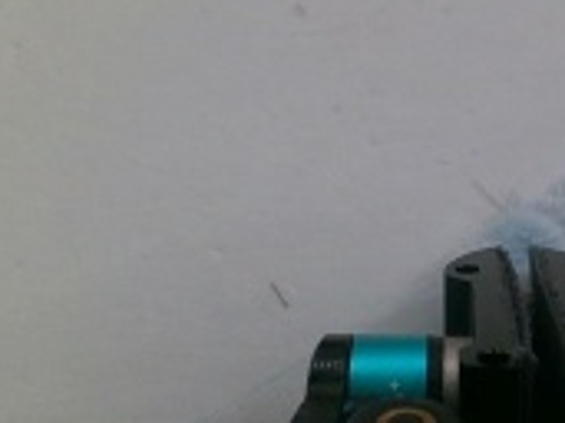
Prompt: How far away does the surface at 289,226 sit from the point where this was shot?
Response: 12.8 centimetres.

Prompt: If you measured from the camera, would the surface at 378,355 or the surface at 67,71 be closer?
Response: The surface at 378,355.

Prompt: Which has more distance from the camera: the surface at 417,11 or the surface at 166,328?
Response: The surface at 417,11.

